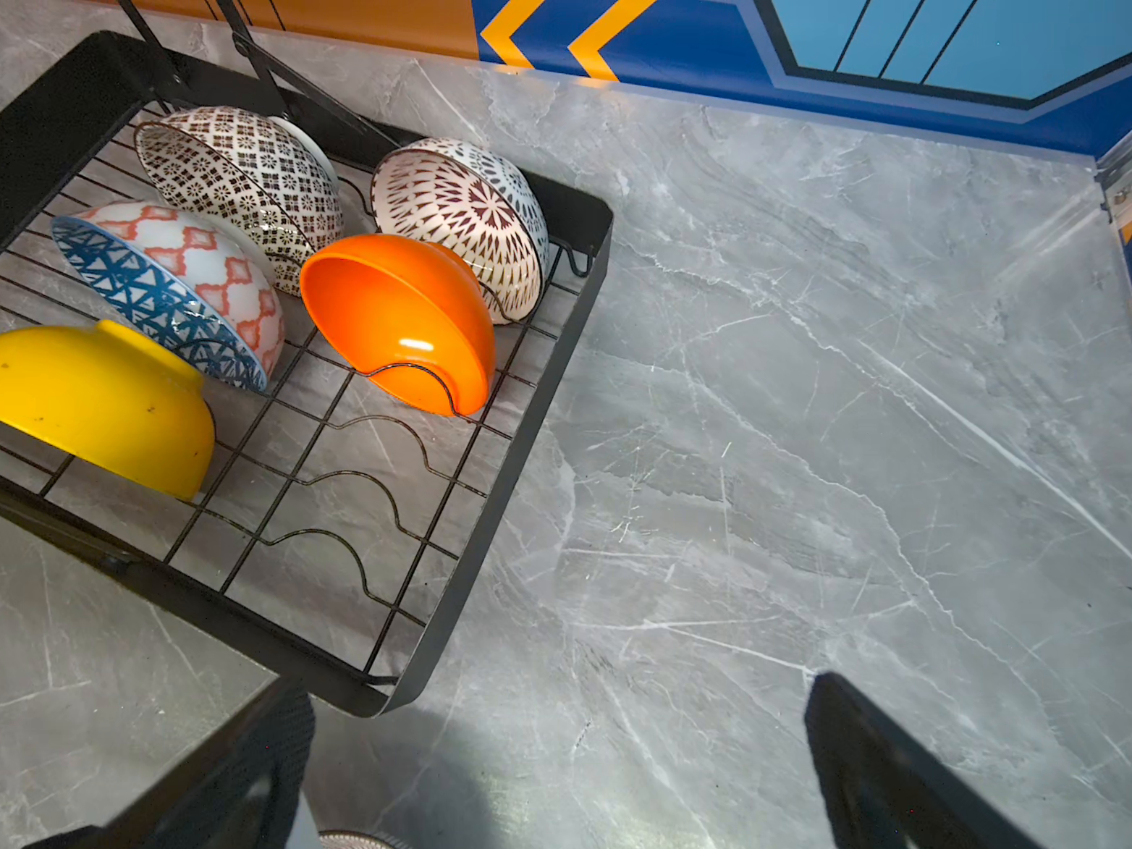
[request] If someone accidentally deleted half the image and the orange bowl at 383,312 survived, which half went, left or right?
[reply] right
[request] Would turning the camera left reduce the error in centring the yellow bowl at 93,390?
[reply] yes
